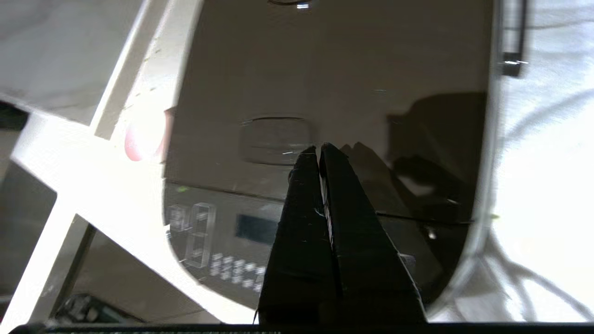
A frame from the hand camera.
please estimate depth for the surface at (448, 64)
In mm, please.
161 mm

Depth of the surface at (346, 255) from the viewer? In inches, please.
3.0 in

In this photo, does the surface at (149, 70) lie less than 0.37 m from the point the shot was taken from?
No

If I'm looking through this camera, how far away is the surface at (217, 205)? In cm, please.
22.2 cm

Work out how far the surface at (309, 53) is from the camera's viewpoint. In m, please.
0.203 m

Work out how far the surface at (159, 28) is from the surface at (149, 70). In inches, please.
4.2 in

